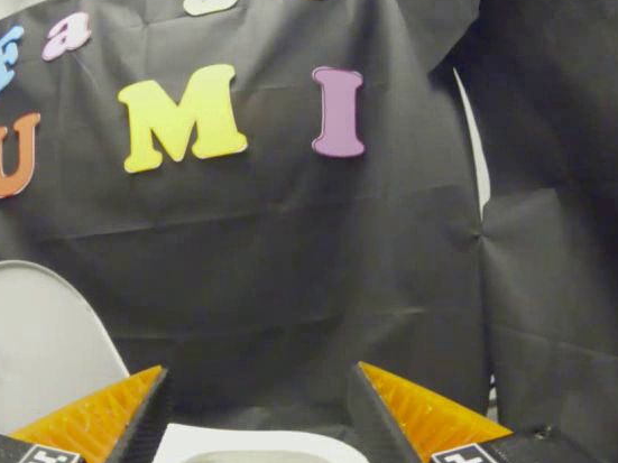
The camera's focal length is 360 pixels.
Between the spot at pixel [498, 158] and the spot at pixel [196, 179], the one more in the foreground is the spot at pixel [498, 158].
The distance between the lens and the spot at pixel [11, 91] is 88.9 centimeters.
The spot at pixel [379, 306] sits 103.4 centimeters from the camera.
The estimated depth of the spot at pixel [468, 193] from the camera is 91.5 centimeters.
In this image, the depth of the spot at pixel [232, 359] is roughly 103.4 centimeters.
Going straight from the spot at pixel [498, 158] to the spot at pixel [11, 91] covers 161.8 centimeters.
